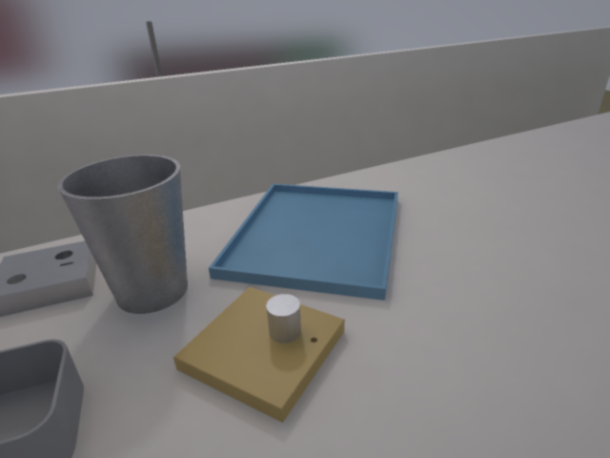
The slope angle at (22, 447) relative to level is 90°.
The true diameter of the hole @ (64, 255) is 1.6 centimeters.
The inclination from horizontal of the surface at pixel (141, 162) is 83°.
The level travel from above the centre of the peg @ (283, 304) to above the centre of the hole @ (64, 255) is 24.1 centimeters.
